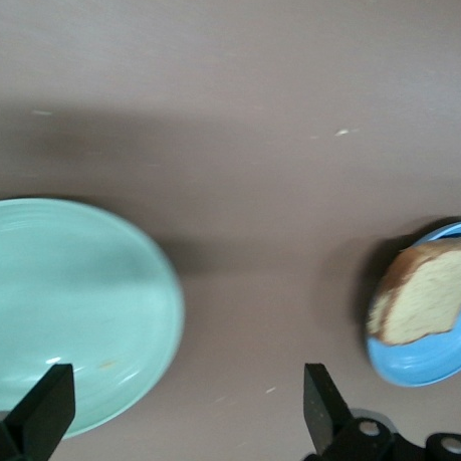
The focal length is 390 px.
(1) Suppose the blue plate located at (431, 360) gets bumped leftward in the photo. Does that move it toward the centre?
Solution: yes
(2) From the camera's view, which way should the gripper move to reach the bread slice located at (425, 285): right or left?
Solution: right
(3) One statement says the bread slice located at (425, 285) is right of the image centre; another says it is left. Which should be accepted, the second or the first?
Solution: the first
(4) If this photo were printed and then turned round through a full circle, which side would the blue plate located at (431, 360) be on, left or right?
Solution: right
